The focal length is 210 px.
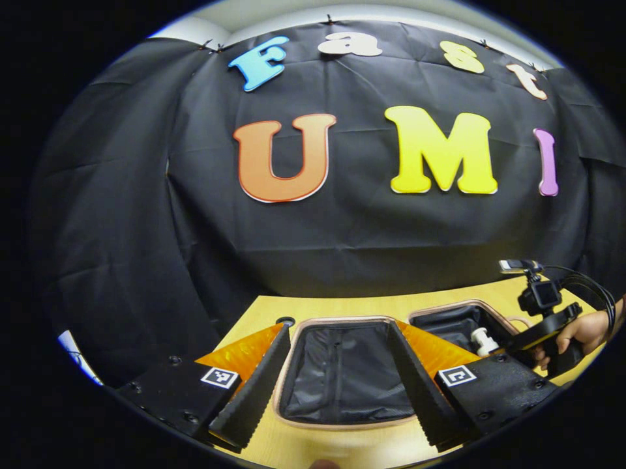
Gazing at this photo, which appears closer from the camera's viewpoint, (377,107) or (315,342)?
(315,342)

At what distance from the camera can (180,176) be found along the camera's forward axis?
1.783 ft

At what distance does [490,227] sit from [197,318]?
97.7cm

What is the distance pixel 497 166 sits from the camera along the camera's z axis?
1.319 feet

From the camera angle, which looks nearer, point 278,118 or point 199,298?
point 278,118

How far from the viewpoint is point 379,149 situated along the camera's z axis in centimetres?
47.9

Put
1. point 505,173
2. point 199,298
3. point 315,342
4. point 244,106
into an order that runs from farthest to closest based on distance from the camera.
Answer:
point 199,298
point 244,106
point 505,173
point 315,342

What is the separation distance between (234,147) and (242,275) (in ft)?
1.452

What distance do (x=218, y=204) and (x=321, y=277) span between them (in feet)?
1.268

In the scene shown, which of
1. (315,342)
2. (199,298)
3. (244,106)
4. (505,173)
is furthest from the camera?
(199,298)

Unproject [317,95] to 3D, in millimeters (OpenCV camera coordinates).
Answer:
(-7, -467, 483)

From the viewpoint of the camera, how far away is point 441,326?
1.162 feet

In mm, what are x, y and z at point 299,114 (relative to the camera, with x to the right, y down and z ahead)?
(-52, -388, 502)

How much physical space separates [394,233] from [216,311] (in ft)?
2.159

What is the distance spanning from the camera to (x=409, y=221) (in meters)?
0.496

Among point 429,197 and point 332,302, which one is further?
point 332,302

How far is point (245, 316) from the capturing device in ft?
1.639

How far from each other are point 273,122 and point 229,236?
0.396 metres

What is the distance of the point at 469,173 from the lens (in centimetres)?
43.1

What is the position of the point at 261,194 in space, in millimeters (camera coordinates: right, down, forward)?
(-143, -124, 550)

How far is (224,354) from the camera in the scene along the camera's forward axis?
90 millimetres

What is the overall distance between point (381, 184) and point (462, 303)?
39.2 centimetres

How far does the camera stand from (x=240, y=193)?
0.560 metres
